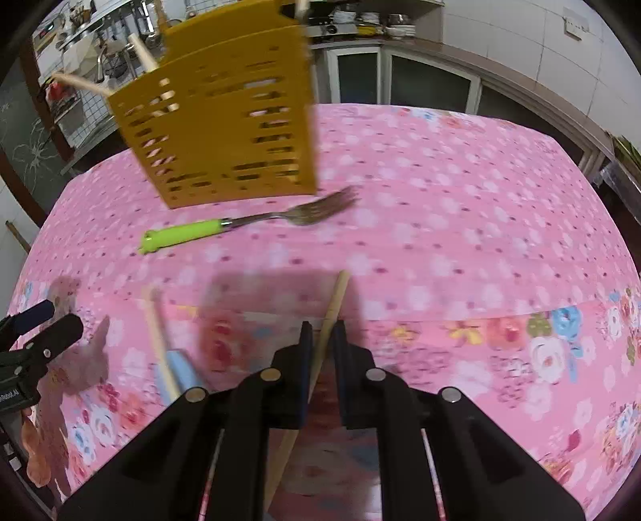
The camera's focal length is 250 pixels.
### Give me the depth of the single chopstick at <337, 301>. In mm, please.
137 mm.

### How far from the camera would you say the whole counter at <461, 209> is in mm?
171 mm.

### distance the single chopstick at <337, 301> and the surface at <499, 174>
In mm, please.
216 mm.

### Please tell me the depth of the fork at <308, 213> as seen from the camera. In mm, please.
178 mm.

